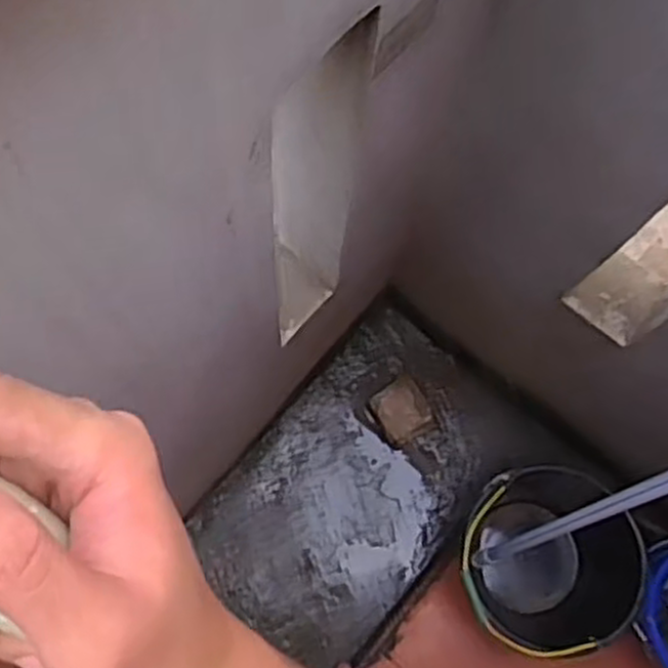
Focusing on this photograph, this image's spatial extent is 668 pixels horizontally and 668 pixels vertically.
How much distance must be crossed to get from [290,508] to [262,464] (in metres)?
0.10

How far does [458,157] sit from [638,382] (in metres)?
0.43

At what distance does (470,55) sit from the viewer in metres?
0.79

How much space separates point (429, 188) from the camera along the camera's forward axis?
3.499 ft

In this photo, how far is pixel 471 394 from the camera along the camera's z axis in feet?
5.31

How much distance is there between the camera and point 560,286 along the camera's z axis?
43.80 inches

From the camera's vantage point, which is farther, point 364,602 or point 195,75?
point 364,602

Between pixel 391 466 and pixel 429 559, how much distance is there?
184 millimetres

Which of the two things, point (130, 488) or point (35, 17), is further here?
point (35, 17)

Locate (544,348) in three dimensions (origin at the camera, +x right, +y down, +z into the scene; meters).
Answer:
(0.335, 0.023, 1.313)

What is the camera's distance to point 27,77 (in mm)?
276

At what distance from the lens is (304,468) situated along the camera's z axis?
61.72 inches

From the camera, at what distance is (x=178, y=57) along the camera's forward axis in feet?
1.15

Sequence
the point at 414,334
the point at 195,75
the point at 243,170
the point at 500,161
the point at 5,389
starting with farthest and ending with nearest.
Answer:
the point at 414,334
the point at 500,161
the point at 243,170
the point at 195,75
the point at 5,389

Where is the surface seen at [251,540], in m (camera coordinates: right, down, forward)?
(-0.157, 0.391, 1.532)

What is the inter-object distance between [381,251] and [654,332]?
0.42m

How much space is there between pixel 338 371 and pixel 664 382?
686mm

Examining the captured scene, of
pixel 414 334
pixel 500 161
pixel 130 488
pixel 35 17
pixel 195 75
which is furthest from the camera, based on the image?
pixel 414 334

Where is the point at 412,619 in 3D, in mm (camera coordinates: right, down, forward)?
(142, 521, 1501)

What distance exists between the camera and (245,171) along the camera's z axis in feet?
1.70

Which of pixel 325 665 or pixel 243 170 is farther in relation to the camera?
pixel 325 665

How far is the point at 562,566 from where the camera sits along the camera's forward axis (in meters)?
1.54

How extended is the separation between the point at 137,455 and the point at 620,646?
1414 millimetres
